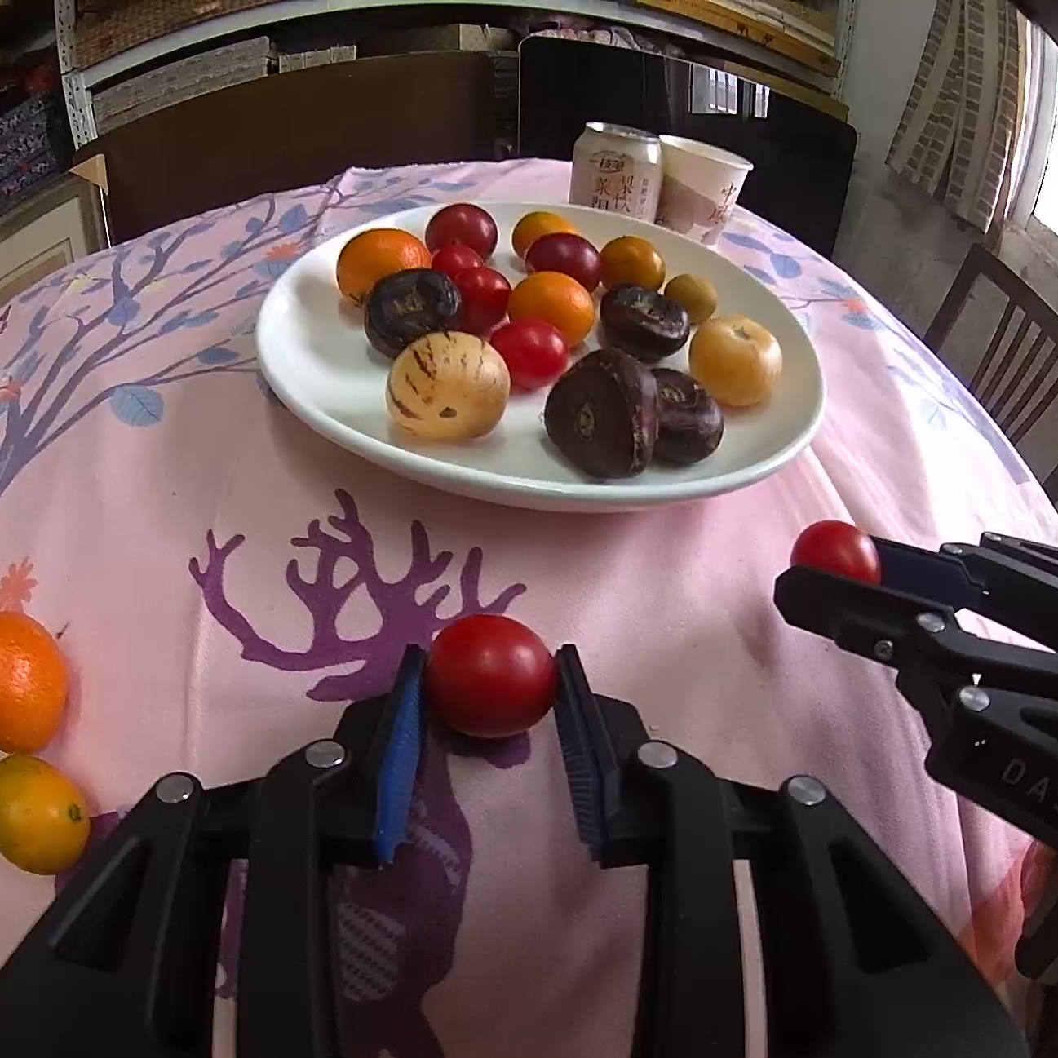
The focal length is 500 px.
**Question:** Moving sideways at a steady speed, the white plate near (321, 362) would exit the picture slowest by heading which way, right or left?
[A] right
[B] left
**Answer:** A

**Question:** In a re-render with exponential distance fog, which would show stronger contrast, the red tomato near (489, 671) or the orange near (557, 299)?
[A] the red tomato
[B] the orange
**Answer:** A

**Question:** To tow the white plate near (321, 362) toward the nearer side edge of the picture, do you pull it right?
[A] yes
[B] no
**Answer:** B

